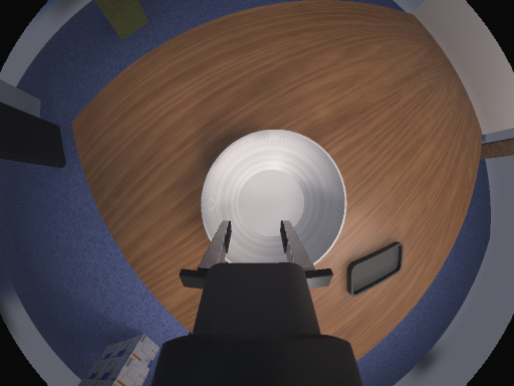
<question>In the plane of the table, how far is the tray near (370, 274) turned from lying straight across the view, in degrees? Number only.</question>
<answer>10</answer>
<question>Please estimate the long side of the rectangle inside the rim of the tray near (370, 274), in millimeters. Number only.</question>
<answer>117</answer>
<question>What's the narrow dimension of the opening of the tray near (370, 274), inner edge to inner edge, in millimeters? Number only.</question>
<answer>53</answer>
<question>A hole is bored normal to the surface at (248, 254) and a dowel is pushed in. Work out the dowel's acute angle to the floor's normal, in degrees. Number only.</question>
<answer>50</answer>
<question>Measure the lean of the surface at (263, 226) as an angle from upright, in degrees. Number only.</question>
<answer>90</answer>
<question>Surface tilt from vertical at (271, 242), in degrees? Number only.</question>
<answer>50</answer>
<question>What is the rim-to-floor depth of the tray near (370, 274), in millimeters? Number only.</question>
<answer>9</answer>
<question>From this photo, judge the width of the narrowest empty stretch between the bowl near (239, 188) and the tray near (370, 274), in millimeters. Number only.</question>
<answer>84</answer>
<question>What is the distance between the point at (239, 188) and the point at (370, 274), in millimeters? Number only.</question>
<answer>258</answer>
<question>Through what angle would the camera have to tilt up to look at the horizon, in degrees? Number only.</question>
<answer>84</answer>
